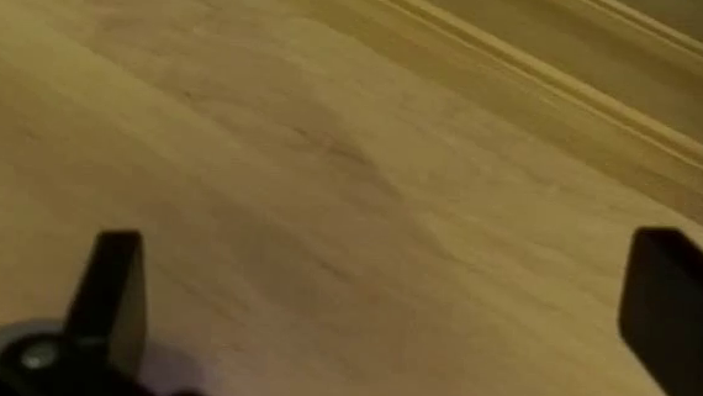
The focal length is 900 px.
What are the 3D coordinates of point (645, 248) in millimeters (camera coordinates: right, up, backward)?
(50, -9, -165)

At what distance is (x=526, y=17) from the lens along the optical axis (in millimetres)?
981

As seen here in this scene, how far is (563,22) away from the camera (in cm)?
101.3

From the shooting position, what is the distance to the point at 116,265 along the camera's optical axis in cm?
13.7

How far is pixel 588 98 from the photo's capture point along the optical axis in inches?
34.87

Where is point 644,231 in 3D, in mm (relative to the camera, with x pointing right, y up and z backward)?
(50, -6, -166)

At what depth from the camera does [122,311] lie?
13.1 cm

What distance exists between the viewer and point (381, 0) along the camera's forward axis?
2.900 ft

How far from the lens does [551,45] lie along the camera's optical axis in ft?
3.128

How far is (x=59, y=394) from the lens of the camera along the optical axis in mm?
103

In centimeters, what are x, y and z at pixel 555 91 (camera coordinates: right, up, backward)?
(18.4, 9.8, -86.9)

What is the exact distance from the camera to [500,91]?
826mm
